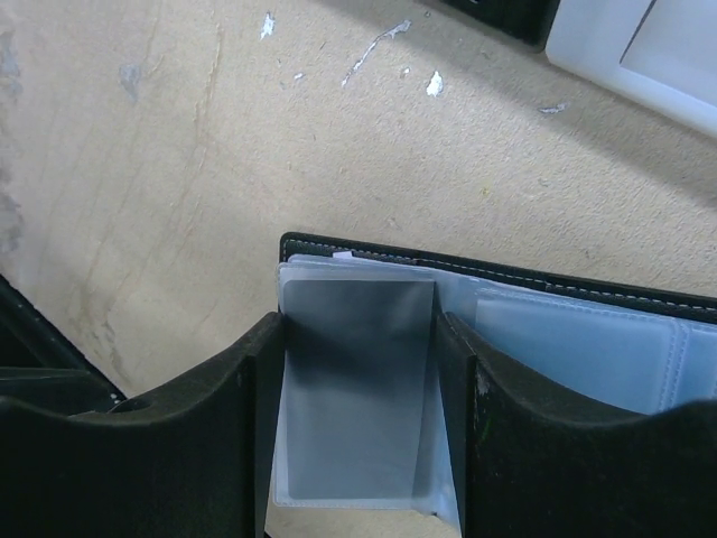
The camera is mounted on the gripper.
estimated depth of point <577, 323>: 12.5 centimeters
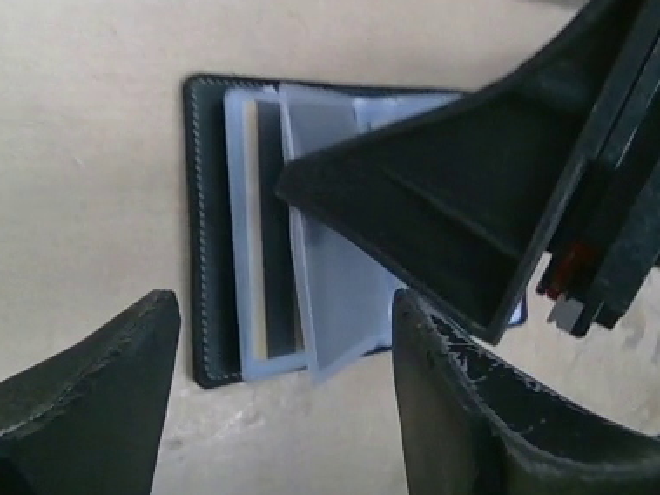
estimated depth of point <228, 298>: 22.8 centimeters
